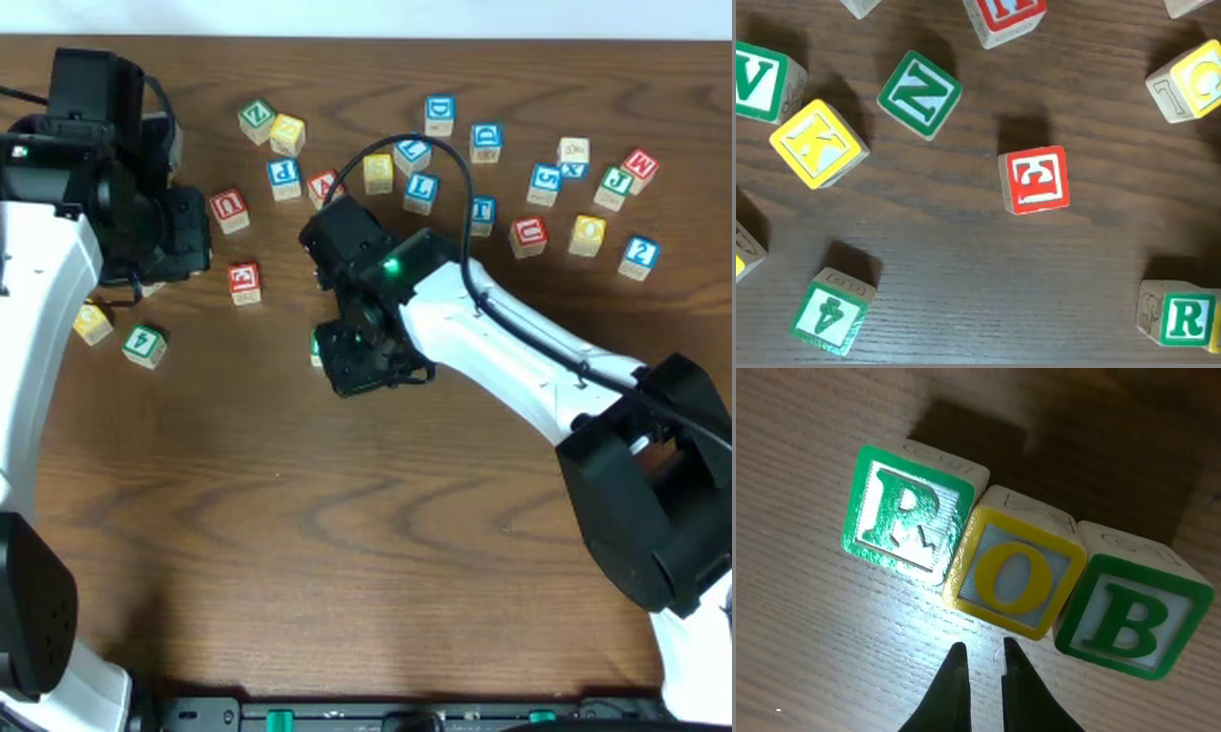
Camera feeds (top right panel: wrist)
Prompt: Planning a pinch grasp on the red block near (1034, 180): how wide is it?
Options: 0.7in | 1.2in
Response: 1.2in

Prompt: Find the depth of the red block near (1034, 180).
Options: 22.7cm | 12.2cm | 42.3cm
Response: 22.7cm

